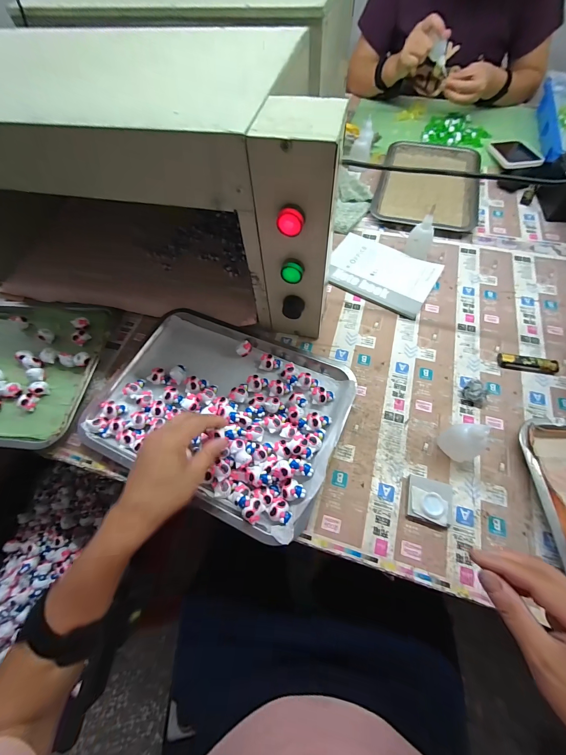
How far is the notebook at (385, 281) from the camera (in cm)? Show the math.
Edges: (331, 256), (430, 292)
Real size ≈ 20.0 cm
Apparent size = sqrt((430 - 331)^2 + (292 - 256)^2) = 105 px
Focal length ≈ 290 px
Distance from the camera = focal length * real size / apparent size = 290 * 20.0 / 105 = 55.2 cm
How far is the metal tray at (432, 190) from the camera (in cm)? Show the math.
Edges: (372, 199), (479, 198)
Real size ≈ 24.6 cm
Apparent size = sqrt((479 - 372)^2 + (199 - 198)^2) = 107 px
Distance from the camera = focal length * real size / apparent size = 290 * 24.6 / 107 = 66.7 cm
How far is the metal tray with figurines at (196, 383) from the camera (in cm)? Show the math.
Edges: (81, 414), (314, 504)
Real size ≈ 36.7 cm
Apparent size = sqrt((314 - 81)^2 + (504 - 414)^2) = 250 px
Distance from the camera = focal length * real size / apparent size = 290 * 36.7 / 250 = 42.6 cm
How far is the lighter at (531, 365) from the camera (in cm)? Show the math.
Edges: (496, 359), (559, 368)
Real size ≈ 9.7 cm
Apparent size = sqrt((559 - 496)^2 + (368 - 359)^2) = 64 px
Distance from the camera = focal length * real size / apparent size = 290 * 9.7 / 64 = 44.0 cm
